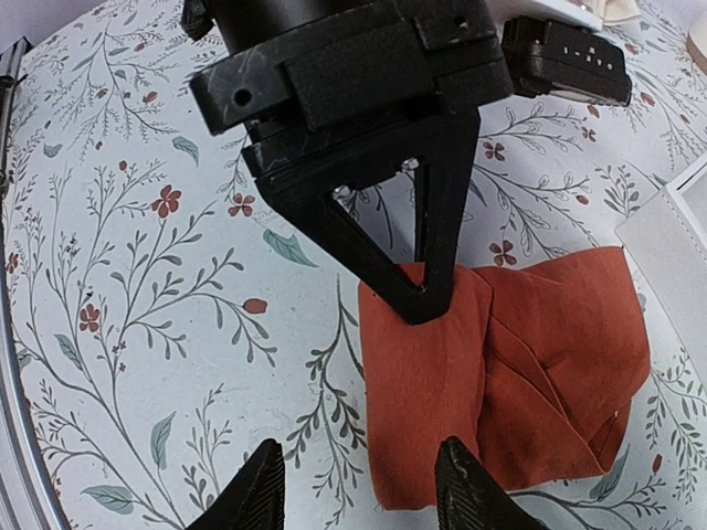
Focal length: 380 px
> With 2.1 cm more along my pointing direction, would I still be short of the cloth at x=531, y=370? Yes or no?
Yes.
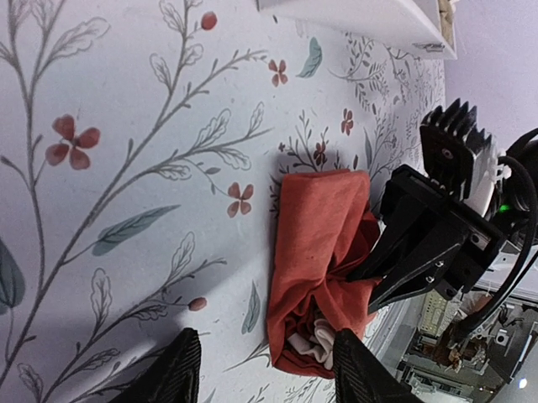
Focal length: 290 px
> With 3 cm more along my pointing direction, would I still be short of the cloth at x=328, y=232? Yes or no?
Yes.
